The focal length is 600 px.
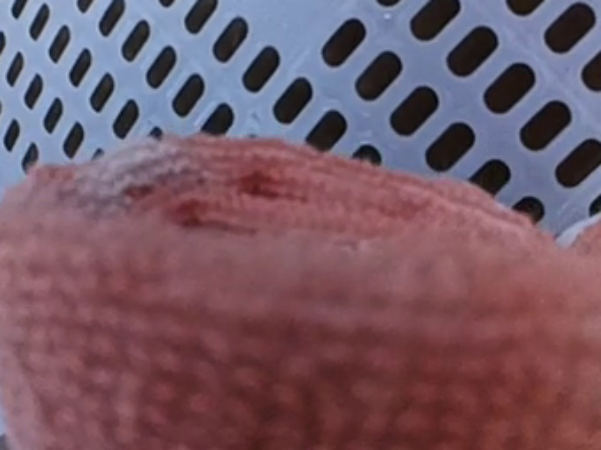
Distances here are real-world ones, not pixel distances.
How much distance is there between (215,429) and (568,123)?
91 millimetres

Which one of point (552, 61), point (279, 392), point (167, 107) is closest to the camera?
point (279, 392)

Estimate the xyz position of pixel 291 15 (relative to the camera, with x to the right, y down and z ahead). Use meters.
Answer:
(-0.002, -0.044, 0.121)

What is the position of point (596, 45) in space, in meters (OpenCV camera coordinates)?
(0.055, -0.034, 0.100)

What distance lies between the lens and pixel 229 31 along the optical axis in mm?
127

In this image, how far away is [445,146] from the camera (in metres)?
0.12

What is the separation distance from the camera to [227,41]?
0.13 metres

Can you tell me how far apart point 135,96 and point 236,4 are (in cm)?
3.5

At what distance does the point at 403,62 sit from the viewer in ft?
0.38

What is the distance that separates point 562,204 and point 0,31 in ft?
0.50

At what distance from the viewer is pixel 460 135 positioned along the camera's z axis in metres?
0.11

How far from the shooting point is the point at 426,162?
0.386 ft

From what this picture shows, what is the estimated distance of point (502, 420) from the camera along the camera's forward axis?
0.04m

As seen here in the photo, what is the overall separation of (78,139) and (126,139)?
0.02m

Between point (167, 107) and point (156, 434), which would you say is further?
point (167, 107)

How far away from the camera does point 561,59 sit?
4.07 inches

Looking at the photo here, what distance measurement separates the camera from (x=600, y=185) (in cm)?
10.6

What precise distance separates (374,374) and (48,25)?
0.14m

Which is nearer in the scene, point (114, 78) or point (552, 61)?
point (552, 61)

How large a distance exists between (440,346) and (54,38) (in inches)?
5.54

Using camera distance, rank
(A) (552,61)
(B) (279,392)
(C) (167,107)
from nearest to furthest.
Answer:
(B) (279,392)
(A) (552,61)
(C) (167,107)

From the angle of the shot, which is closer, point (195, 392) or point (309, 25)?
point (195, 392)

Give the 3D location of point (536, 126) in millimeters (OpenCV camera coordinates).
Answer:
(45, -19, 108)
